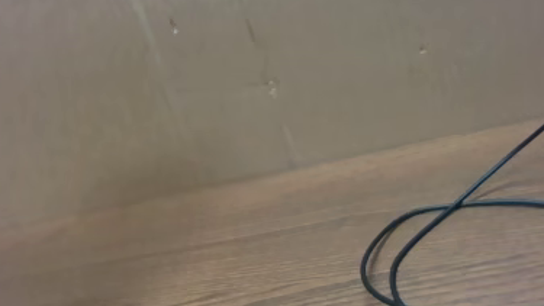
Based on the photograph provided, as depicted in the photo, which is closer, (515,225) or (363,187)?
(515,225)

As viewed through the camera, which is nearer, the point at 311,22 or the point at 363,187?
the point at 363,187

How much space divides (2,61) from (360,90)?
1.705ft

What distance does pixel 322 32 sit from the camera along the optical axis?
588 millimetres

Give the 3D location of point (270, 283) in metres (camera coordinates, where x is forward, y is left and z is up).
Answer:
(0.434, 0.001, -0.122)

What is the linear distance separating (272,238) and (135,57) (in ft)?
1.067

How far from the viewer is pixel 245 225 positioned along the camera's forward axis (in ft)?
1.817

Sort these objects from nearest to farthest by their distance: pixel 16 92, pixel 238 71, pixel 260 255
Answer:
1. pixel 260 255
2. pixel 238 71
3. pixel 16 92

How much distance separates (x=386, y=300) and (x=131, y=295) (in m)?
0.277

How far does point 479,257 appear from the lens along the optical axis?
37.5 centimetres

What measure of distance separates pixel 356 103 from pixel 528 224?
0.275m

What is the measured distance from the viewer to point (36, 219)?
80.7cm

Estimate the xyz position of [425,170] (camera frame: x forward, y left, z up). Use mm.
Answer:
(537, -176, -20)

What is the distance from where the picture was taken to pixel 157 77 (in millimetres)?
658

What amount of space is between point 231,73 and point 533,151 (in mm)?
373

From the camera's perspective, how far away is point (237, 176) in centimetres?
69.1

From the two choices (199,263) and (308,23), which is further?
(308,23)

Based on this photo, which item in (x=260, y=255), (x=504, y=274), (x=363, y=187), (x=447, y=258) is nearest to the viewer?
(x=504, y=274)

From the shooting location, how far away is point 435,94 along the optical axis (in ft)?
1.925

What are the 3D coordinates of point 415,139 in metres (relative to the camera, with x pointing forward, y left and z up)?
(0.613, -0.187, 0.016)

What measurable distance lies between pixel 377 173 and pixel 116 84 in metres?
0.383

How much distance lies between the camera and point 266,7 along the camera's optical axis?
592 millimetres

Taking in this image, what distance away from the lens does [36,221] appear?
807 mm
